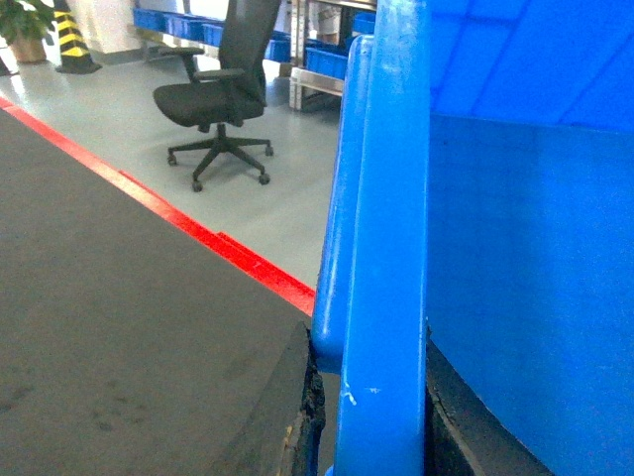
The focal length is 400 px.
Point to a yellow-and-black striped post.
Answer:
(72, 41)

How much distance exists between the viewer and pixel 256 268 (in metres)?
0.59

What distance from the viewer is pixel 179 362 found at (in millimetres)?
429

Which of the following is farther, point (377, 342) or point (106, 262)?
point (106, 262)

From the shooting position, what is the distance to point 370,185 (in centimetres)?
8.8

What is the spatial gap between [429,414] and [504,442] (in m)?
0.01

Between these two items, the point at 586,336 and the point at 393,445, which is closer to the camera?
the point at 393,445

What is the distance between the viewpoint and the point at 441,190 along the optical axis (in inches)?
10.93

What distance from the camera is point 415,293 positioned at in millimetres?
78

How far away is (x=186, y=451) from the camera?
1.167 feet

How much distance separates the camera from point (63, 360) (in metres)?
0.42

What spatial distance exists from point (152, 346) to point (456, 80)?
1.297 ft

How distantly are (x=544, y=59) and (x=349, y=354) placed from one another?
259mm

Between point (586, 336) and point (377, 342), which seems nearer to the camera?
point (377, 342)

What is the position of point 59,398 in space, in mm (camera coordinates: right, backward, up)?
(-257, -384, -144)

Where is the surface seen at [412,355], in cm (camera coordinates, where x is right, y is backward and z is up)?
(1.5, -7.3, -1.9)

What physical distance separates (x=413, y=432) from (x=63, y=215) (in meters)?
0.70

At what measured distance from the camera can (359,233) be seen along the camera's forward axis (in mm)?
83
